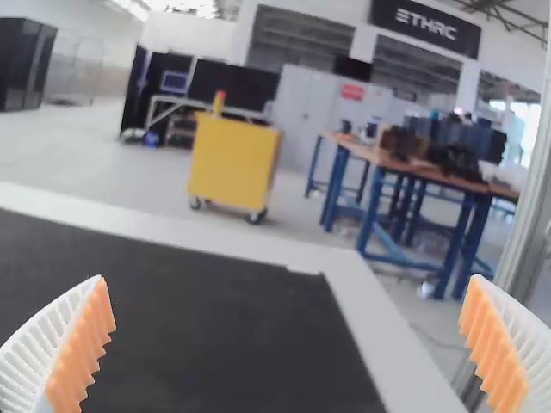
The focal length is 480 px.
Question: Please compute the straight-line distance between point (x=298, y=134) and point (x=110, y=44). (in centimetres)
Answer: 434.8

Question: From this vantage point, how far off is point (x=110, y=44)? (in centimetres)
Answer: 833.7

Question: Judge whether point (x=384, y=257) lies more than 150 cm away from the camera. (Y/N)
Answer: Y

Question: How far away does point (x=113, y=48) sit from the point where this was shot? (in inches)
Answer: 332.2

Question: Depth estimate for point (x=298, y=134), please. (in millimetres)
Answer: 7482

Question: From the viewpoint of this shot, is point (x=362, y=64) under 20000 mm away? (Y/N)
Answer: Y

